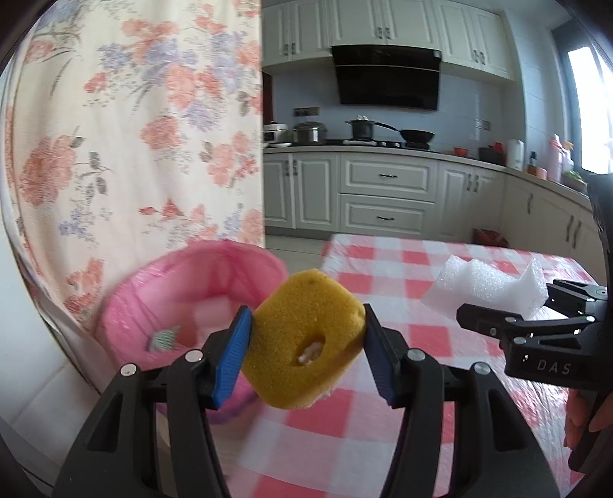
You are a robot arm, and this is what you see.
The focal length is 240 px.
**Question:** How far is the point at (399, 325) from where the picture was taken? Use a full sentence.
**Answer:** The point at (399, 325) lies at roughly 285 millimetres from the camera.

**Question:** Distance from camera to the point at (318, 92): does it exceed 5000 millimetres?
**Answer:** no

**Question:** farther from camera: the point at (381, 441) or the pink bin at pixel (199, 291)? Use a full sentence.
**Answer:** Of the point at (381, 441) and the pink bin at pixel (199, 291), the one sitting further away is the pink bin at pixel (199, 291).

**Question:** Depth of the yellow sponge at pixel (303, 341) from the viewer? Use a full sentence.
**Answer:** Relative to the camera, the yellow sponge at pixel (303, 341) sits at a depth of 100 millimetres.

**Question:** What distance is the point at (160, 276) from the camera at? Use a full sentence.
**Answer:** The camera's distance to the point at (160, 276) comes out to 316 millimetres.

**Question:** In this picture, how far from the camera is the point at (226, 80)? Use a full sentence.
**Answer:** The range from the camera to the point at (226, 80) is 463 millimetres.

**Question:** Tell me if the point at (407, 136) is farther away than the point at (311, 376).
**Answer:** yes

